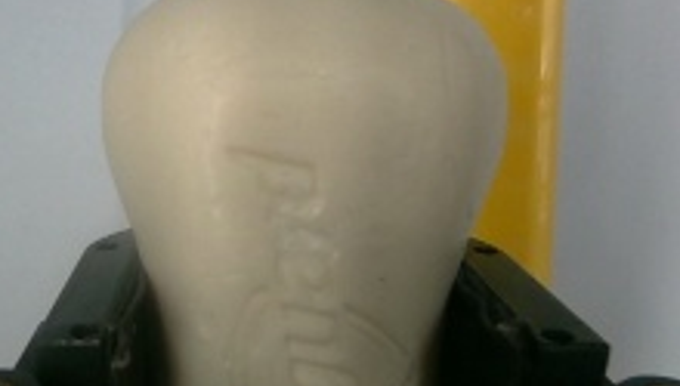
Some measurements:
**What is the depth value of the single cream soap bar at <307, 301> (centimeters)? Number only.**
7.3

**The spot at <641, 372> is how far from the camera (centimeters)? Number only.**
21.3

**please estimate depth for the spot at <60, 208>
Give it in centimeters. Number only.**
18.0

